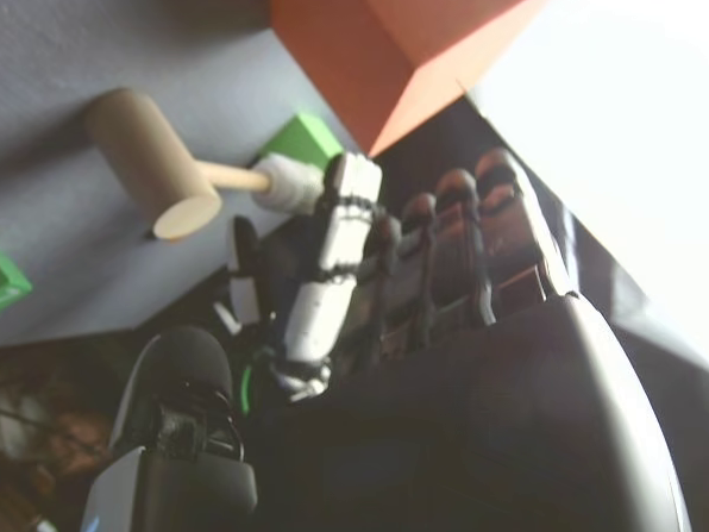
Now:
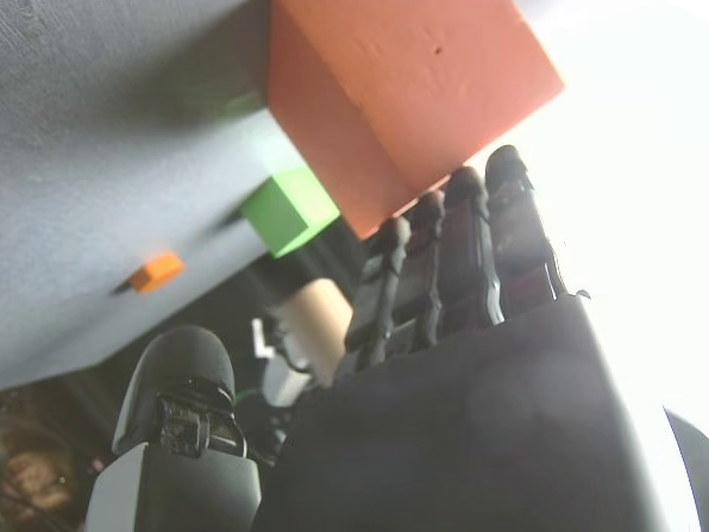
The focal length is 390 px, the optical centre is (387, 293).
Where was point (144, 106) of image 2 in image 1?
[154, 10]
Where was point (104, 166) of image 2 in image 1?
[121, 78]
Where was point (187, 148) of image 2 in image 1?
[198, 68]
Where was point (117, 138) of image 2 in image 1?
[130, 46]
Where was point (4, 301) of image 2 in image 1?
[40, 229]
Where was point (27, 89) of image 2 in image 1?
out of view
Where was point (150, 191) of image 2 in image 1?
[167, 117]
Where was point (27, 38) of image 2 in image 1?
out of view
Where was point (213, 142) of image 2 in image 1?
[224, 65]
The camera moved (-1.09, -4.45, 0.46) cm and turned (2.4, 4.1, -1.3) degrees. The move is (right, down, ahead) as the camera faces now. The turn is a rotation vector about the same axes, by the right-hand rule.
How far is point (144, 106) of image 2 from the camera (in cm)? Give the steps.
In image 1: (154, 10)
Lens distortion: small
With the camera's turn undone = (154, 10) rotated by (-2.4, -4.1, 1.3) degrees = (129, 17)
Parallax in y = 17 − 106 = -89 px
Pixels from centre = 17 − 293 = -276 px
Depth = (focal length × move down − pixels from centre × move ahead) ÷ parallax = (390 × (-4.45) − (-276) × 0.46) ÷ (-89) = (-1735.5 − (-126.96)) ÷ (-89) = -1608.54 ÷ (-89) = 18.1 cm
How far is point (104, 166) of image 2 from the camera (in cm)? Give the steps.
In image 1: (121, 78)
Lens distortion: small
With the camera's turn undone = (121, 78) rotated by (-2.4, -4.1, 1.3) degrees = (90, 82)
Parallax in y = 82 − 166 = -84 px
Pixels from centre = 82 − 293 = -211 px
Depth = (focal length × move down − pixels from centre × move ahead) ÷ parallax = (390 × (-4.45) − (-211) × 0.46) ÷ (-84) = (-1735.5 − (-97.06)) ÷ (-84) = -1638.44 ÷ (-84) = 19.5 cm
